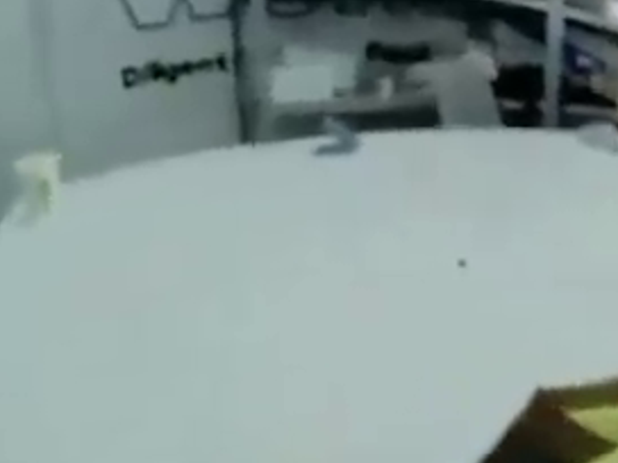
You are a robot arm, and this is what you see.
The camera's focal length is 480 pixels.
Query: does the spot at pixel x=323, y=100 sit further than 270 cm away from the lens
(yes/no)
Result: no
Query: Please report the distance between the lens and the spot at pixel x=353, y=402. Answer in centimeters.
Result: I'd say 22.8 cm.
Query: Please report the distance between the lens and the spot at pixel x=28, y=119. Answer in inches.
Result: Its depth is about 75.3 in.
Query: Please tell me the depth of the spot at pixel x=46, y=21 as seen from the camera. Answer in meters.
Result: It's about 2.006 m away.
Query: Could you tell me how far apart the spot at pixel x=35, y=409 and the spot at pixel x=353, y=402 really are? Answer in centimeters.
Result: Best guess: 18.3 cm.
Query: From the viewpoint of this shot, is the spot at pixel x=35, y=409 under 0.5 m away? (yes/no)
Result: yes
